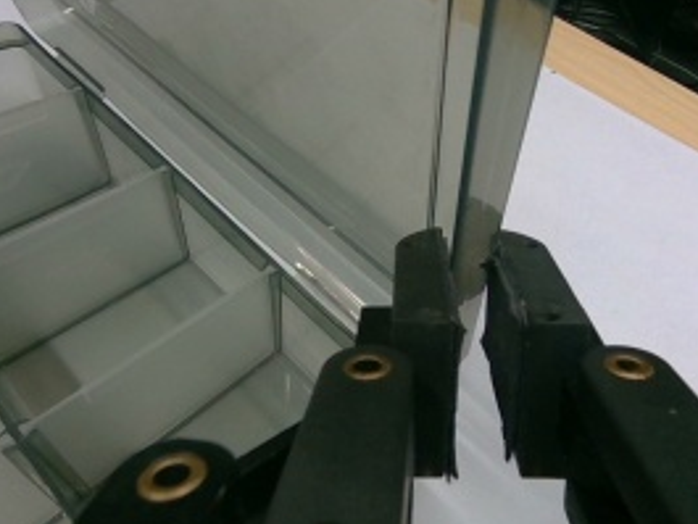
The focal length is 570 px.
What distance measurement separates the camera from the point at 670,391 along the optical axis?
6.1 centimetres

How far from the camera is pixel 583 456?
2.70 inches

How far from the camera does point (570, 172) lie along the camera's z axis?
0.810ft

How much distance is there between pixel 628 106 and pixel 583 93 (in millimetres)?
56

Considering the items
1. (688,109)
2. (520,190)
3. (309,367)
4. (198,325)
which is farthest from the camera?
(688,109)

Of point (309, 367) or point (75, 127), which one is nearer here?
point (309, 367)

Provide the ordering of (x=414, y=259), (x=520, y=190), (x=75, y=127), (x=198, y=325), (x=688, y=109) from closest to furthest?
(x=414, y=259) → (x=198, y=325) → (x=75, y=127) → (x=520, y=190) → (x=688, y=109)

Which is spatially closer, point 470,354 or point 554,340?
point 554,340

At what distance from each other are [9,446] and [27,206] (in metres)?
0.111

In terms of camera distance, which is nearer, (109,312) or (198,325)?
(198,325)

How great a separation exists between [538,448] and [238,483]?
1.58 inches

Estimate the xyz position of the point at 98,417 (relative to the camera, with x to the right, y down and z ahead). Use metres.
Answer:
(-0.055, 0.034, 0.135)

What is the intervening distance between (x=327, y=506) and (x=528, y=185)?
21.1 centimetres

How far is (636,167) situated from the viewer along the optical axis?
252mm

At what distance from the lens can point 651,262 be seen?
0.215 meters

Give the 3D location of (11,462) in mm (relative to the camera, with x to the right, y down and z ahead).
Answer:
(-66, 39, 123)

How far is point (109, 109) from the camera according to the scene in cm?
18.6

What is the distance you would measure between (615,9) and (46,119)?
74.68 inches

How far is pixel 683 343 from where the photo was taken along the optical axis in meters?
0.191

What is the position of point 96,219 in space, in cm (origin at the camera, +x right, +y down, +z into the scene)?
(-6.8, -1.2, 16.4)

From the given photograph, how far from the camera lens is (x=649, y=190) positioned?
0.242m

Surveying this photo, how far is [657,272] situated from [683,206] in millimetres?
47

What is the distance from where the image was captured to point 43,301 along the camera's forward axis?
0.170 meters
